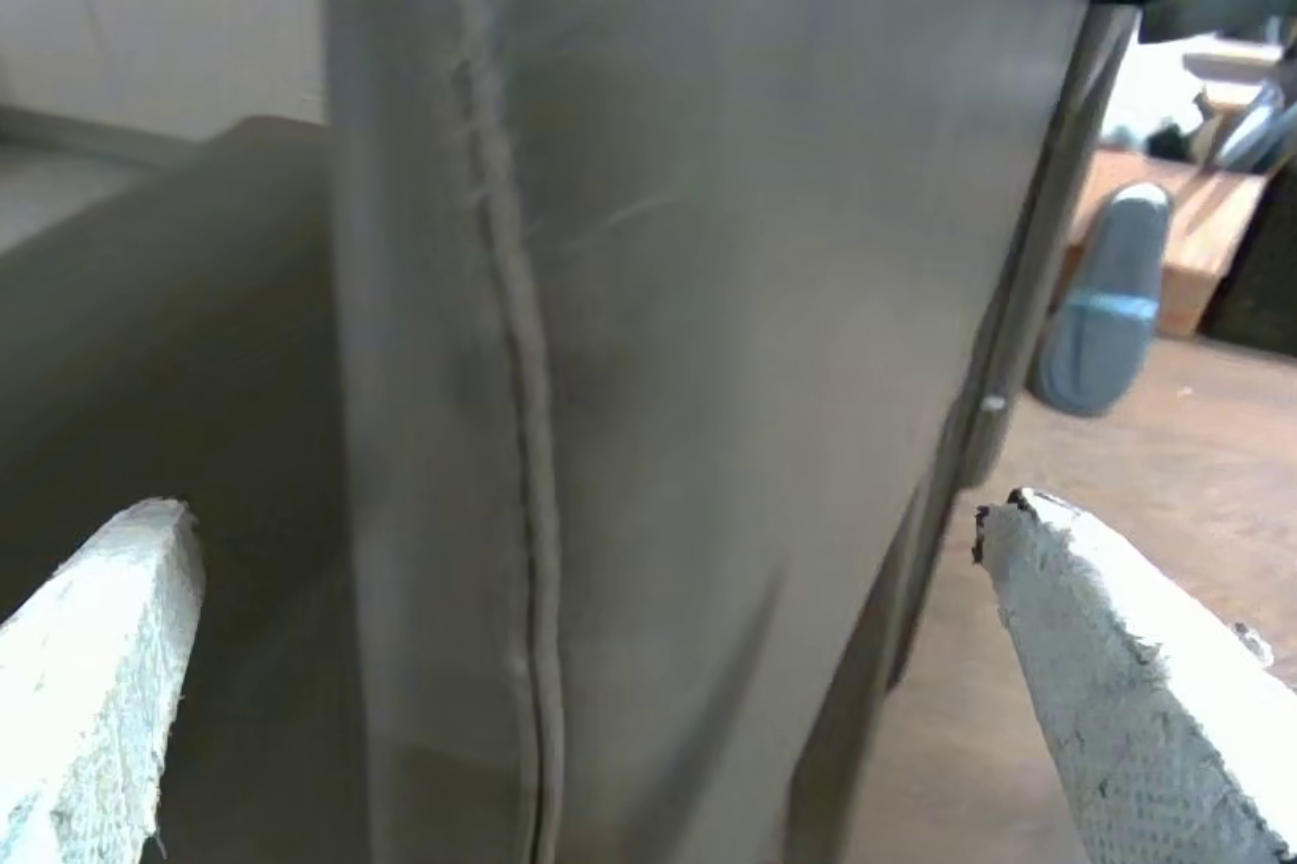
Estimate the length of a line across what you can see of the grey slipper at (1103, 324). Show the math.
True span ≈ 28.8 cm
Edges: (1071, 413), (1156, 186)
Span in pixels = sqrt((1156 - 1071)^2 + (413 - 186)^2) = 242 px
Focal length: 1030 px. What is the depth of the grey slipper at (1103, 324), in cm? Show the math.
Depth = focal length * true span / span in pixels = 1030 * 28.8 / 242 = 122.6 cm
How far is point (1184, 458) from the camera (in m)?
1.274
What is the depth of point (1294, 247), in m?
1.279
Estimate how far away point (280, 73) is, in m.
1.561
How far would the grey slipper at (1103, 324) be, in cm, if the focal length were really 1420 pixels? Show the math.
Depth = focal length * true span / span in pixels = 1420 * 28.8 / 242 = 169.0 cm
